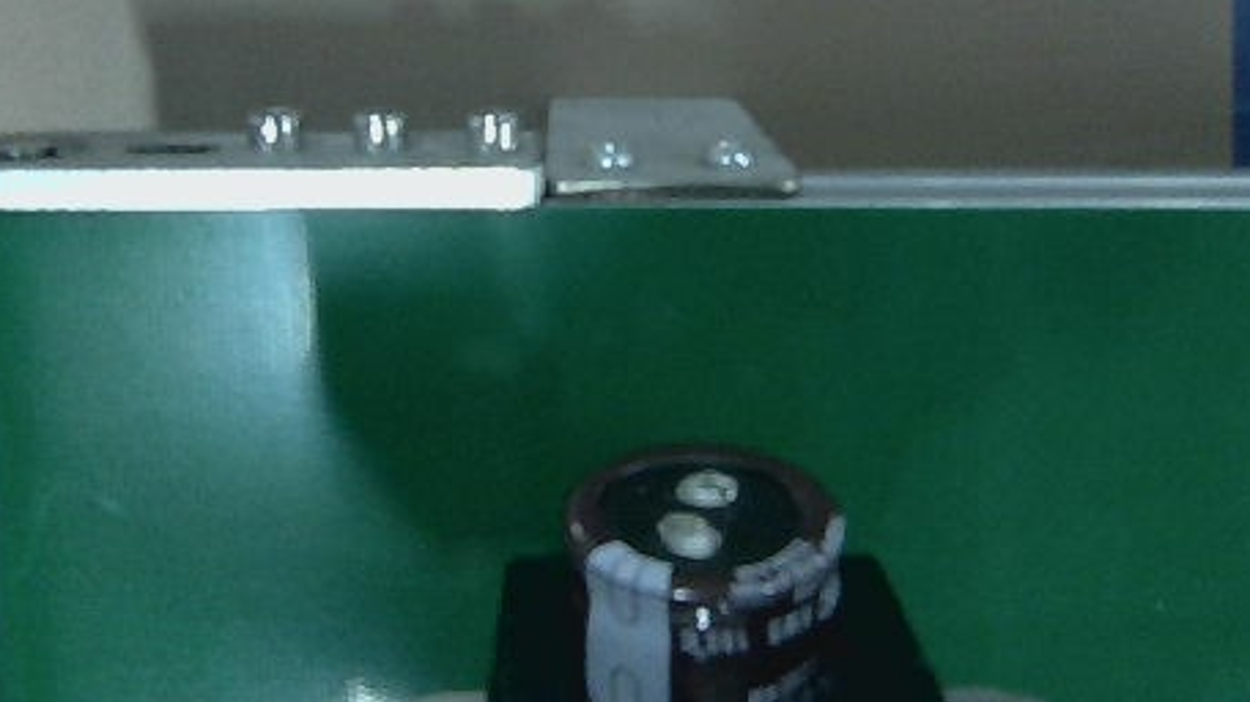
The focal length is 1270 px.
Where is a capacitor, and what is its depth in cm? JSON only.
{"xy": [703, 544], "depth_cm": 13.3}
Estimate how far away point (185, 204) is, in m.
0.159
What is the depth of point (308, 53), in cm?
22.9
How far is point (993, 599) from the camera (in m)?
0.176
